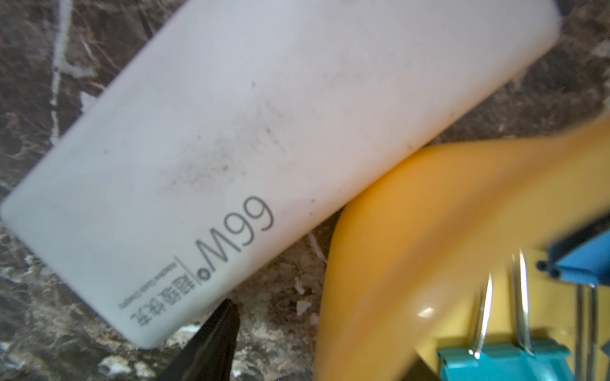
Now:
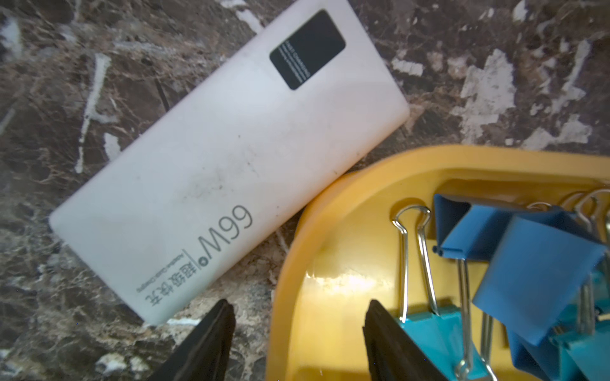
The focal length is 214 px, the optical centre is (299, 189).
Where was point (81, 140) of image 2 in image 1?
[53, 102]
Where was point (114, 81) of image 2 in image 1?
[85, 15]
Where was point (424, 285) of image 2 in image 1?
[511, 309]
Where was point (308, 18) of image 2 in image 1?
out of view
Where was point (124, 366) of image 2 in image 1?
[128, 370]
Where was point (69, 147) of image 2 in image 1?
[40, 111]
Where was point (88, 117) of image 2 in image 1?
[58, 70]
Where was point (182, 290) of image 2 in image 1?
[177, 310]
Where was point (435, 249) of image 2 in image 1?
[542, 265]
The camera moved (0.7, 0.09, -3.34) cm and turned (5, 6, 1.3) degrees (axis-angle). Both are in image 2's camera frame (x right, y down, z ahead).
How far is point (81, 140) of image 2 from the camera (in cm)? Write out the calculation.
In image 1: (53, 102)
Lens distortion: small
Corrected for the turn = (53, 102) rotated by (-5, -6, -1.3) degrees = (1, 119)
Parallax in x = 1 - 81 = -80 px
Pixels from centre = 1 - 299 = -298 px
Depth = (focal length · move right - pixels from centre · move ahead) / parallax = (214 · 0.7 - (-298) · (-3.34)) / (-80) = (149.8 - 995.32) / (-80) = -845.52 / (-80) = 10.6 cm
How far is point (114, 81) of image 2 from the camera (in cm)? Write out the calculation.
In image 1: (85, 15)
Lens distortion: small, but non-square pixels can throw off triangulation
Estimated depth ≈ 10.3 cm
